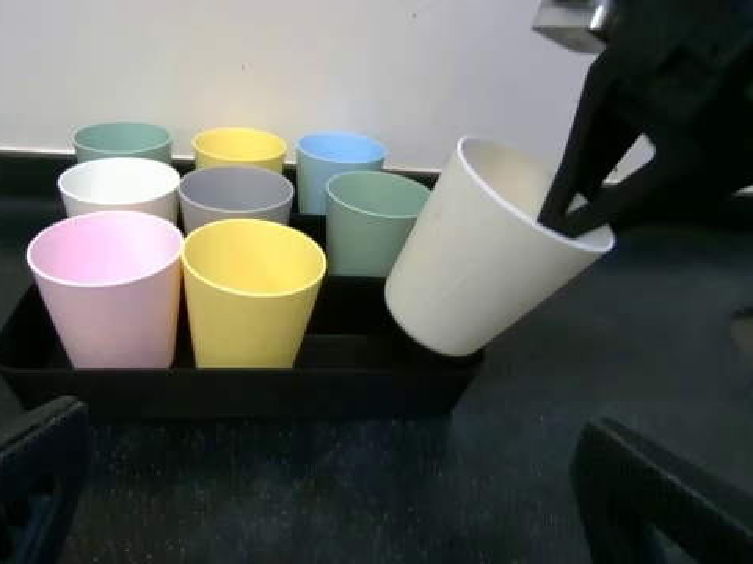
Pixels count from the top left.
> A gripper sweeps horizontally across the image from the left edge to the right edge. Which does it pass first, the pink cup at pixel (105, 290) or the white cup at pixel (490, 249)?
the pink cup
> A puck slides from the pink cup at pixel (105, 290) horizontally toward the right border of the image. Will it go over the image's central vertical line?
yes
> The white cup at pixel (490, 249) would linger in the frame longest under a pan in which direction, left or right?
right
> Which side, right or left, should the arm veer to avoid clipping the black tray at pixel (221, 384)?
right
